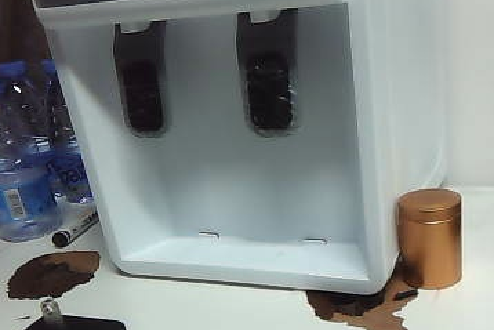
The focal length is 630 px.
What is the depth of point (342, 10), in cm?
40.0
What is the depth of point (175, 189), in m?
0.538
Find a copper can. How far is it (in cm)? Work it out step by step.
Location: (428, 220)
Endpoints: (428, 189), (430, 287)
Apparent span = √((430 - 428)² + (287 - 189)²) = 98 px
Actual span ≈ 7.4 cm
Distance = focal length × actual span / apparent span = 630 × 7.4 / 98 = 47.6 cm
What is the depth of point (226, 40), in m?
0.449
